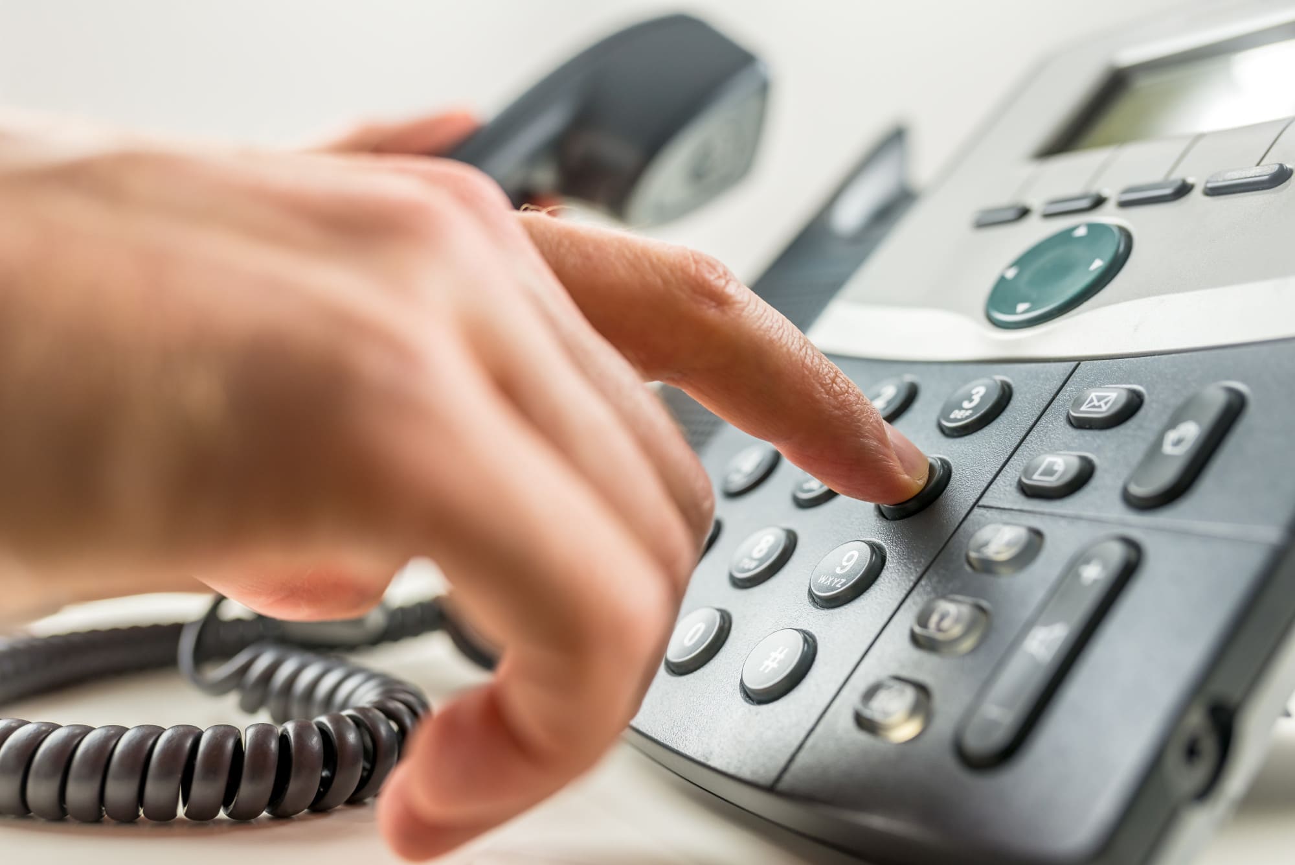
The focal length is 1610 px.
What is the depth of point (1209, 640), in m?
0.183
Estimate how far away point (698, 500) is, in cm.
19.3
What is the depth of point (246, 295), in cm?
17.1
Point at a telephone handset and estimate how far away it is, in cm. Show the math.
Pixel: (633, 124)
Opposite edges: (449, 155), (765, 88)
Span in pixels = √((765 − 449)² + (155 − 88)²) = 323 px
Actual span ≈ 8.9 cm
Distance from the camera = focal length × actual span / span in pixels = 1610 × 8.9 / 323 = 44.4 cm
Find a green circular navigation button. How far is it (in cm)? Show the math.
Pixel: (1058, 275)
Opposite edges: (987, 315), (1126, 232)
Span in pixels = √((1126 − 987)² + (315 − 232)²) = 162 px
Actual span ≈ 2.6 cm
Distance from the camera = focal length × actual span / span in pixels = 1610 × 2.6 / 162 = 25.8 cm
